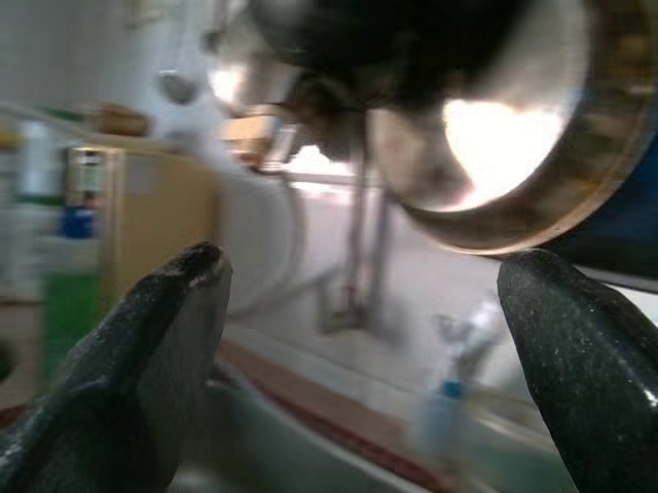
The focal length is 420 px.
(1) What is the distance between the camera and the surface at column 284, row 119?
Solution: about 0.338 metres
(2) What is the distance between the camera and the surface at column 154, row 80?
Solution: about 0.810 metres
(3) What is the distance between the camera and the surface at column 304, row 93?
Solution: about 0.386 metres
(4) What is the distance between the camera and the surface at column 313, row 174?
Solution: about 0.574 metres
(5) What is the distance between the camera and the surface at column 453, row 228?
Solution: about 0.395 metres
